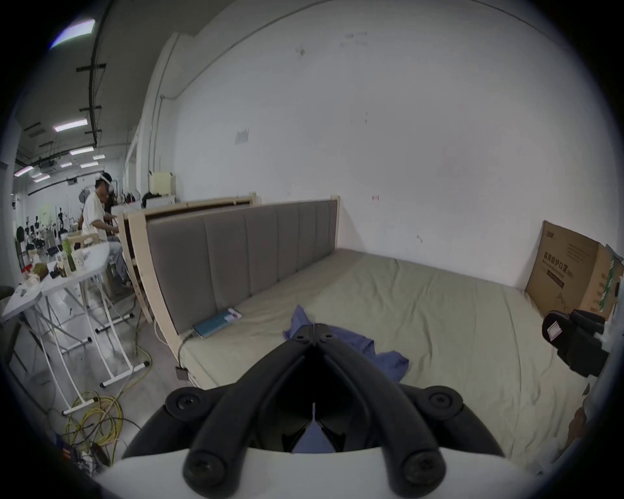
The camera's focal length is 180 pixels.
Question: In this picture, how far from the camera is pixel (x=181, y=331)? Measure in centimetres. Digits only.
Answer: 44.2

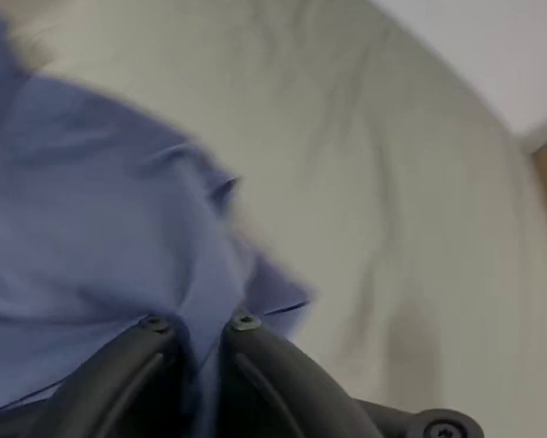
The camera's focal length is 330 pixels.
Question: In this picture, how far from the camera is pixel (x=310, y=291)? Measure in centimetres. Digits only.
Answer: 27.2

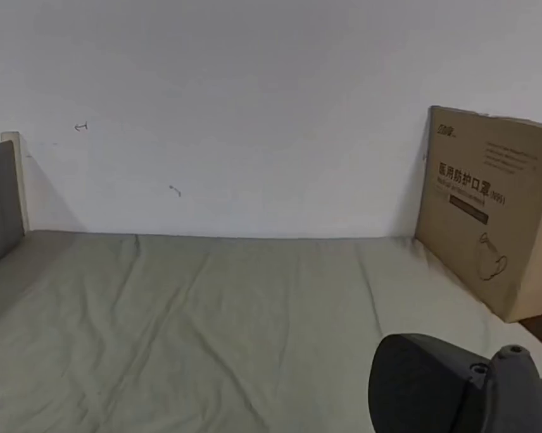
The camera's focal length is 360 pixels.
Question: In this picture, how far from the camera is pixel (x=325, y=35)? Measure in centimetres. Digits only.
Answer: 109.6

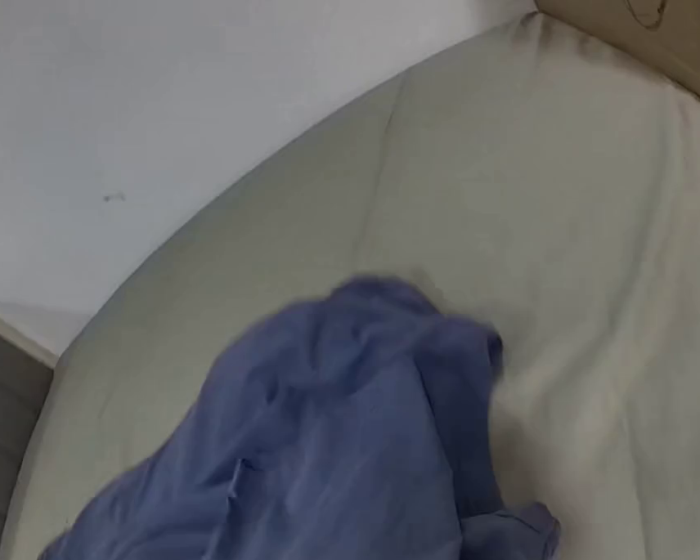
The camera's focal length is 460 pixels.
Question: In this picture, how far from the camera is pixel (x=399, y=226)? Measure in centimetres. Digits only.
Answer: 44.9

